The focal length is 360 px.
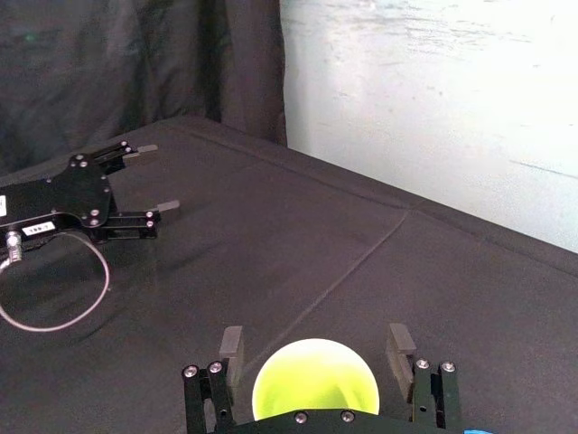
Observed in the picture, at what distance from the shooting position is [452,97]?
2.106 feet

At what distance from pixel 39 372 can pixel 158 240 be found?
18.0cm

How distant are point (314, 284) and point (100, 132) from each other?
0.593 metres

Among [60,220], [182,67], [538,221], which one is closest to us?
[60,220]

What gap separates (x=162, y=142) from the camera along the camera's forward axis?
68.6 cm

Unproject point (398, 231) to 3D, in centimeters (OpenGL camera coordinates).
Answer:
(12.5, -1.1, -41.9)

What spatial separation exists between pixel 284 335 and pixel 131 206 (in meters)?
0.322

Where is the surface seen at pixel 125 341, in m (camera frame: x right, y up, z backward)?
(-0.154, -0.109, -0.326)

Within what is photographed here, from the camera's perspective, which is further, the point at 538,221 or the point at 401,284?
the point at 538,221

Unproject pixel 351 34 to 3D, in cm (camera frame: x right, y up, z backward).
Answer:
(12.3, 38.8, -73.1)

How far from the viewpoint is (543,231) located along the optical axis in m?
0.636

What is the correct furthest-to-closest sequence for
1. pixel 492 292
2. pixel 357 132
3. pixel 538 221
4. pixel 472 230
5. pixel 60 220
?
pixel 357 132, pixel 538 221, pixel 472 230, pixel 492 292, pixel 60 220

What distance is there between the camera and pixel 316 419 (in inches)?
4.63

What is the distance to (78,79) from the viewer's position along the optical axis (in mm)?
650

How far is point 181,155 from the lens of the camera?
2.070 ft

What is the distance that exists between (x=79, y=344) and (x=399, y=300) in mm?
303

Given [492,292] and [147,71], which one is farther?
[147,71]

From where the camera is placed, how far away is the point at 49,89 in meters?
0.630

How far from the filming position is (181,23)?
699 mm

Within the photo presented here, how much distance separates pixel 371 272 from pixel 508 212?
44.5cm

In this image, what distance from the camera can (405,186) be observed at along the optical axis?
2.666 ft

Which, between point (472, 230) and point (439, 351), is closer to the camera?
point (439, 351)

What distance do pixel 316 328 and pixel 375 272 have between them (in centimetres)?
9.2
